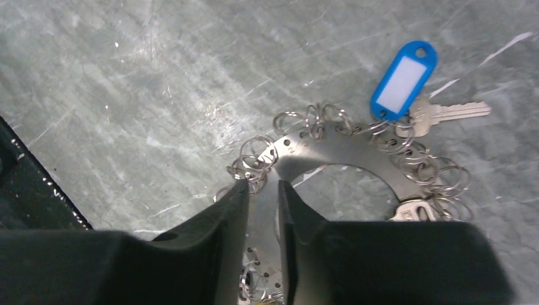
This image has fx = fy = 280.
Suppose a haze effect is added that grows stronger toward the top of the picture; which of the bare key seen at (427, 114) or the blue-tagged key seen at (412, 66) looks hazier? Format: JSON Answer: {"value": "the blue-tagged key"}
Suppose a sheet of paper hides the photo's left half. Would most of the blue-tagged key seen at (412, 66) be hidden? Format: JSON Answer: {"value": "no"}
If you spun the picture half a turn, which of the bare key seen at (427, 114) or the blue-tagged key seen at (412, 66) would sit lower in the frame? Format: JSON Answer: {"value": "the blue-tagged key"}
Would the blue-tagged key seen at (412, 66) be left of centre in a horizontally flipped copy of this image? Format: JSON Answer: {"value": "yes"}
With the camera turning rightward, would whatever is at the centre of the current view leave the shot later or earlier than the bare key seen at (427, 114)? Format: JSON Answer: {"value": "earlier"}
